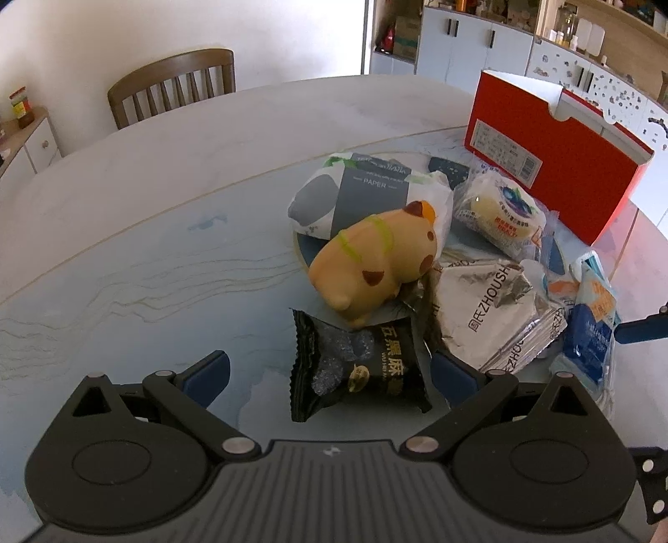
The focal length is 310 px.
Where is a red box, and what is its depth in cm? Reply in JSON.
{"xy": [553, 142], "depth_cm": 23.8}
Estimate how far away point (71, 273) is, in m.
0.204
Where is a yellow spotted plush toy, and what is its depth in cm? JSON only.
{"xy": [360, 270], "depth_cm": 15.7}
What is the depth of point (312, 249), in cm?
22.6
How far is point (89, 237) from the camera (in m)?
0.233
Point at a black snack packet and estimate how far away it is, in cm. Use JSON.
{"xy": [337, 362], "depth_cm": 13.7}
